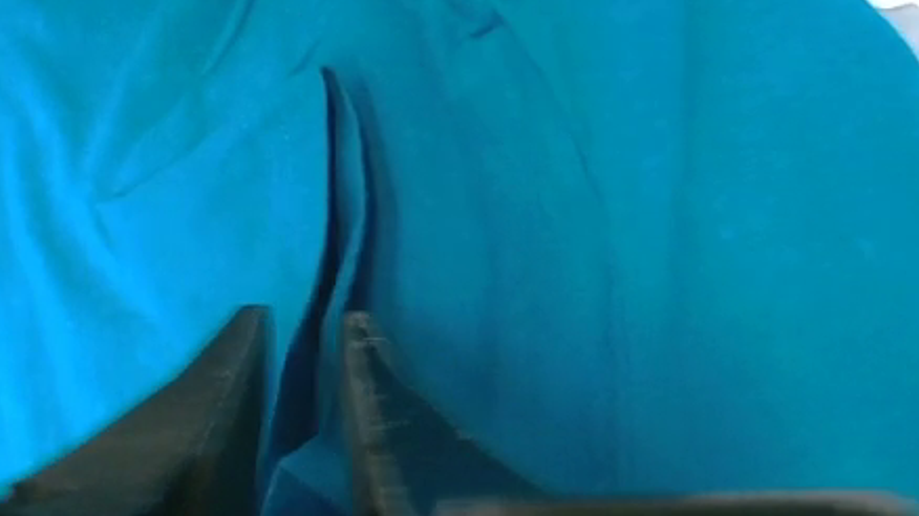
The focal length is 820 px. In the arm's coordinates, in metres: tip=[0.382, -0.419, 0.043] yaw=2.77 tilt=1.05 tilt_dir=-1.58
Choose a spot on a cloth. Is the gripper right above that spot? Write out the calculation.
Cloth: at (416, 5)
Where the gripper would land: (369, 320)
Offset right in the image ≈ 0.011 m
Offset up in the image ≈ 0.065 m
Image right, in the arm's axes = (cos(yaw), sin(yaw)) = (cos(2.77), sin(2.77)) = (-0.932, 0.363)
Image up, in the arm's axes = (-sin(yaw), cos(yaw)) = (-0.363, -0.932)
Move = offset right · image right + offset up · image up = 0.011 · (-0.932, 0.363) + 0.065 · (-0.363, -0.932) = (-0.034, -0.057) m
Goal = tip + move = (0.382, -0.419) + (-0.034, -0.057) = (0.348, -0.476) m
Distance to move = √((-0.034)² + (-0.057)²) = 0.066 m
Lined up (within 0.02 m)? 0.066 ≥ 0.02, so no
